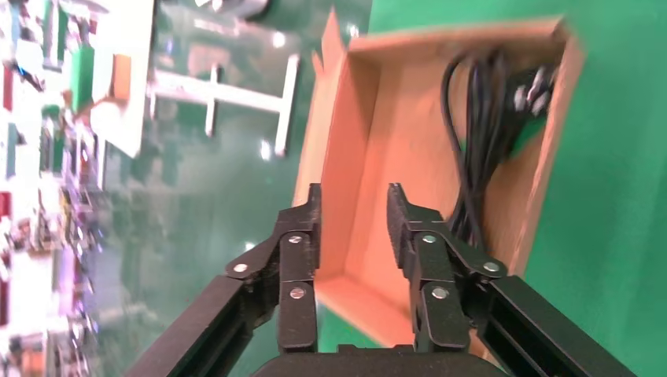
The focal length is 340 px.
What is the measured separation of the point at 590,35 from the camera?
0.216 m

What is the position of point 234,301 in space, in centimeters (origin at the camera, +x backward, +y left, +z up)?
(-9.4, 2.8, -3.0)

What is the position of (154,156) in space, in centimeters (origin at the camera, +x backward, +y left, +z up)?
(-210.1, 110.9, 22.3)

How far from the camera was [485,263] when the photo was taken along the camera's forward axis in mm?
109

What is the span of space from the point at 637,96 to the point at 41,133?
342.9cm

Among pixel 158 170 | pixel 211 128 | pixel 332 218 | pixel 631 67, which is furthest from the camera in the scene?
pixel 158 170

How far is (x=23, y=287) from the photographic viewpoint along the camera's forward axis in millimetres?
2760

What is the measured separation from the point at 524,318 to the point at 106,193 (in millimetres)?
3102

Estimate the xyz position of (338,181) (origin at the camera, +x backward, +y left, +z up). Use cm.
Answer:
(-32.9, -0.4, 1.0)

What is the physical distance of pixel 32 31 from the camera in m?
2.461

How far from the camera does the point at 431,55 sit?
275mm

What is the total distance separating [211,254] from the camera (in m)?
1.673

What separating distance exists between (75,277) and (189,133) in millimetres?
2160

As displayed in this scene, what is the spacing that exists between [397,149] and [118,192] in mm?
2706

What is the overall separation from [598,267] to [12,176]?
11.383ft

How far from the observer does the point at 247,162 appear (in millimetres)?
1495

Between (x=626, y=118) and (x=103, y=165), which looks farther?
(x=103, y=165)

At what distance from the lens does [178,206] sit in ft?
6.306

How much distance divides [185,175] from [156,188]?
355mm

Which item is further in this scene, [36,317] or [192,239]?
[36,317]

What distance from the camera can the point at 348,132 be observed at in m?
0.320

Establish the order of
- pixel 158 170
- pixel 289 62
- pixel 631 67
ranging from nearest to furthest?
pixel 631 67, pixel 289 62, pixel 158 170
